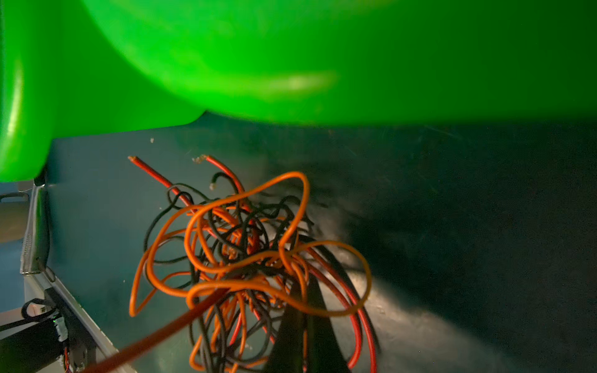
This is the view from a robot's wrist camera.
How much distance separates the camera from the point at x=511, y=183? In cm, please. About 8.3 cm from the camera.
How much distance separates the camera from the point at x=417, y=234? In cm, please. About 9.9 cm from the camera.
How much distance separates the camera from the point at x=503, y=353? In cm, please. About 8.7 cm from the camera.
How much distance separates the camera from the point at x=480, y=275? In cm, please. About 8.9 cm from the camera.
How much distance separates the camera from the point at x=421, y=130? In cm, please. About 9.6 cm from the camera.
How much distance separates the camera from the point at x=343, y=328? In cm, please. About 12.0 cm from the camera.
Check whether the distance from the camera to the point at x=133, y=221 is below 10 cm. no
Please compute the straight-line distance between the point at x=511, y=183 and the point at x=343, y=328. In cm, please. Roughly 10.5 cm.
